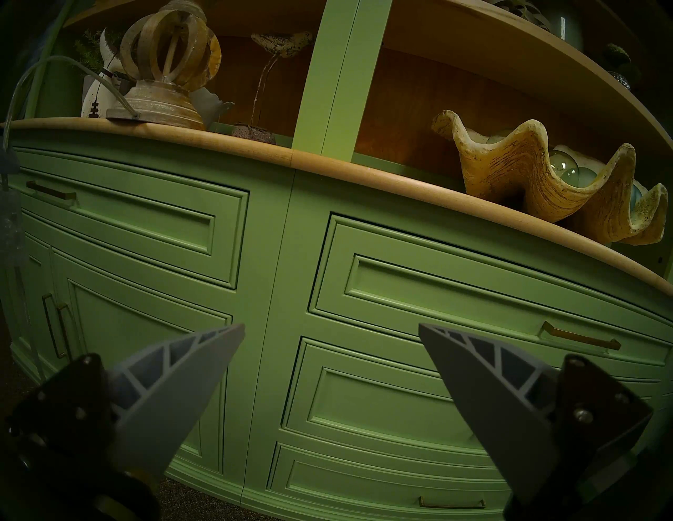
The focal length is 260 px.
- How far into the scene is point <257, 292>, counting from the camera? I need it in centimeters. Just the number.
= 34.3
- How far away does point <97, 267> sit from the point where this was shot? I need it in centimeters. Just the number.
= 37.0
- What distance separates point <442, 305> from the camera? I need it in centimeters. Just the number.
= 31.8
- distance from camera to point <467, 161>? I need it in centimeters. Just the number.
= 44.1
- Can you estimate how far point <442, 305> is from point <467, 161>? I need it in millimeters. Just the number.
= 286
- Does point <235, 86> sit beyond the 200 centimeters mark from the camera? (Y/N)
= N
